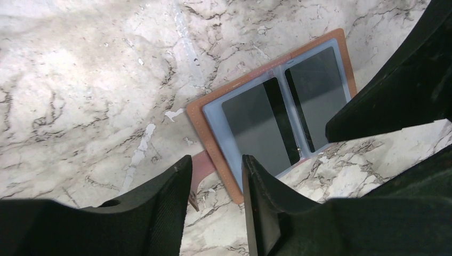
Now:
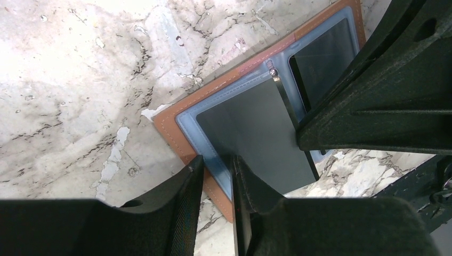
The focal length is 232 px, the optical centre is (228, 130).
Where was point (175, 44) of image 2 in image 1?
[193, 64]
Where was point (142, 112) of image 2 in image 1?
[165, 113]
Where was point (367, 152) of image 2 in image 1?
[349, 158]
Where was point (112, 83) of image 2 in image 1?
[146, 90]
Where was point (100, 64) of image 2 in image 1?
[139, 76]
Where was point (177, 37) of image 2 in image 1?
[195, 59]
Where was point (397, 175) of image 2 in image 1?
[379, 182]
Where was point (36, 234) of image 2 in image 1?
on the gripper
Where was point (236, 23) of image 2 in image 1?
[238, 50]
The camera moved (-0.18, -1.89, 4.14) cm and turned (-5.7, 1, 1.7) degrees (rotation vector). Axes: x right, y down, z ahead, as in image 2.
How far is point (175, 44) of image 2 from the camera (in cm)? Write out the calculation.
Same point in image 1: (193, 64)
Lens distortion: small
With the camera's turn undone = (193, 64) rotated by (5.7, -1, -1.7) degrees = (185, 39)
Disparity in x = 185 - 175 = 10 px
Pixels from centre = 185 - 228 = -43 px
Depth = (focal length * move right - pixels from centre * move ahead) / disparity = (232 * (-0.18) - (-43) * 4.14) / 10 = (-41.76 - (-178.02)) / 10 = 136.26 / 10 = 13.6 cm
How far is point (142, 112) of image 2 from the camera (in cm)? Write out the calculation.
Same point in image 1: (165, 113)
Lens distortion: small
With the camera's turn undone = (165, 113) rotated by (5.7, -1, -1.7) degrees = (159, 91)
Disparity in y = 91 - 112 = -21 px
Pixels from centre = 91 - 130 = -39 px
Depth = (focal length * move down - pixels from centre * move ahead) / disparity = (232 * (-1.89) - (-39) * 4.14) / (-21) = (-438.48 - (-161.46)) / (-21) = -277.02 / (-21) = 13.2 cm
